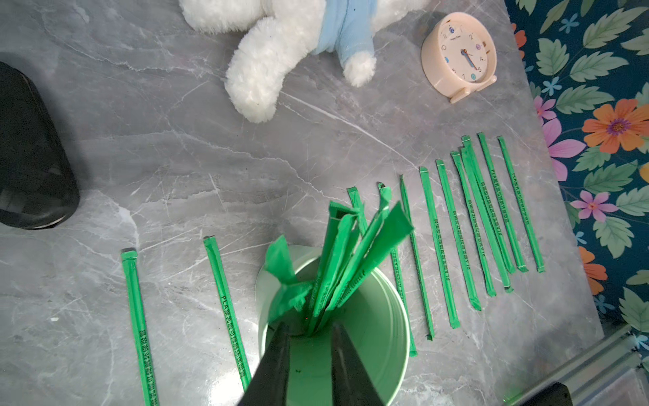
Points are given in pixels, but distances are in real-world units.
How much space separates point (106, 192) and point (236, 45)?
0.236m

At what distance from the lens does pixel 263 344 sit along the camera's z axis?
133mm

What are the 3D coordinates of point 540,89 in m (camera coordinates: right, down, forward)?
(0.502, -0.238, 0.501)

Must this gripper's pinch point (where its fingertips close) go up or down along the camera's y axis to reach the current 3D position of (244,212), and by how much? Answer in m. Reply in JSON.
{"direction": "up", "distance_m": 0.041}

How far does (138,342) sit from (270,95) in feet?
0.960

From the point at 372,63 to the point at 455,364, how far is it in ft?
1.359

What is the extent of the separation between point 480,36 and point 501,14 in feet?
0.477

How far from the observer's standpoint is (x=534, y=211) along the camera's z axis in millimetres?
422

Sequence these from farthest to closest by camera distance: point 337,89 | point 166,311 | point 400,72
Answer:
1. point 400,72
2. point 337,89
3. point 166,311

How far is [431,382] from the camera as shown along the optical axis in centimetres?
32.3

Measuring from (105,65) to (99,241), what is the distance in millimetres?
194

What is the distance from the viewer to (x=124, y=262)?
0.806ft

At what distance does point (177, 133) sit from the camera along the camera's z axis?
0.917 ft

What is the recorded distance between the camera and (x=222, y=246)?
0.276 metres

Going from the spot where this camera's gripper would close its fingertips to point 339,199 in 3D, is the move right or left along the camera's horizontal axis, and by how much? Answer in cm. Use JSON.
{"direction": "right", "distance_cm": 3.7}

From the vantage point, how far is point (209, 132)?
28.9 cm

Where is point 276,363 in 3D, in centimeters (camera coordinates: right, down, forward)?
(-1.2, 4.7, 7.1)

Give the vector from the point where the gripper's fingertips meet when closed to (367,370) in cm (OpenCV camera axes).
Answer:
(4.1, 6.6, 7.5)

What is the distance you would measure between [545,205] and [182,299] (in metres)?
0.624

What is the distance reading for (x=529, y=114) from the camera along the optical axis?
453mm

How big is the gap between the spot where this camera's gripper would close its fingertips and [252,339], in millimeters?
217

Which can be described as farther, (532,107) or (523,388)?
(532,107)

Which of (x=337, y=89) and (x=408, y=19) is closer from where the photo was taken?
(x=337, y=89)

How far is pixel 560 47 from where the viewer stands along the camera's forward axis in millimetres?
459

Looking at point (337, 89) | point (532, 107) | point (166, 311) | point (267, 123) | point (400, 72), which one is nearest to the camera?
point (166, 311)

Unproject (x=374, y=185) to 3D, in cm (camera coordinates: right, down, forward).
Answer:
(9.0, -2.5, 34.0)

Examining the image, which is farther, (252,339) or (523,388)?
(523,388)
